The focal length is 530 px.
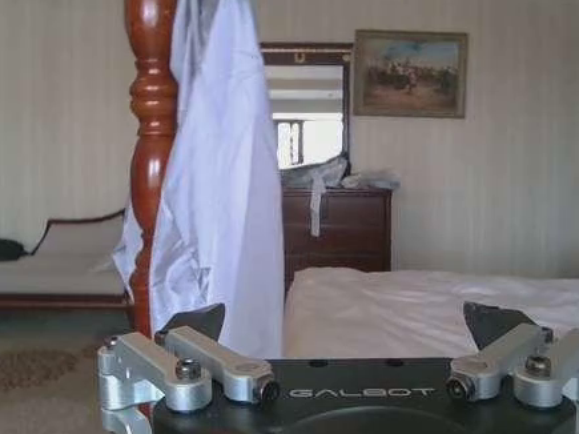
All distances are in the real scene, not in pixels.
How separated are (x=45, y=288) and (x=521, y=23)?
144.02 inches

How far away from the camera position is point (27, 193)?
388.8cm

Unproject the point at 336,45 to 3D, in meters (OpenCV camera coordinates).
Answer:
(0.335, -1.224, 3.681)

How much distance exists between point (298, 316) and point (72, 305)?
7.453 ft

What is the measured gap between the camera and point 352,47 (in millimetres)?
3723

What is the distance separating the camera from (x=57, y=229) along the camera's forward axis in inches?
150.07

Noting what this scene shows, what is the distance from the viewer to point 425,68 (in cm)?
372.1

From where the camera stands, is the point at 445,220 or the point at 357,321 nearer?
the point at 357,321

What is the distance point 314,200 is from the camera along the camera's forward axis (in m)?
3.290

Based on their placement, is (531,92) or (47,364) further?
(531,92)

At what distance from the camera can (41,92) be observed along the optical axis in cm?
383.1

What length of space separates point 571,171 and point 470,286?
2.650 meters

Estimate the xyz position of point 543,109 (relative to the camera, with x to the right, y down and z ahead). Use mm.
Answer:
(1877, -790, 3727)

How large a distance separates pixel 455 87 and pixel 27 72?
3.110 meters

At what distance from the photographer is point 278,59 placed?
3.705 m

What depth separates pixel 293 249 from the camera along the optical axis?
3.357m

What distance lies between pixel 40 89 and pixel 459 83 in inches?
119.77

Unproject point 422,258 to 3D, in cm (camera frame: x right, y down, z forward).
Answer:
(98.7, 30.8, 384.5)

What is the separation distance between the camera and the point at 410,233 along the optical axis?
12.576ft

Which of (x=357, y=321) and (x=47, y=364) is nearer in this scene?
(x=357, y=321)

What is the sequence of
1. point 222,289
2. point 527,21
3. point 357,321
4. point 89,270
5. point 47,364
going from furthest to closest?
point 527,21 → point 89,270 → point 47,364 → point 357,321 → point 222,289

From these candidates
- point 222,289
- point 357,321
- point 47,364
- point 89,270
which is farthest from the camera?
point 89,270

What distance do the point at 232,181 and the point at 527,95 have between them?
3822mm
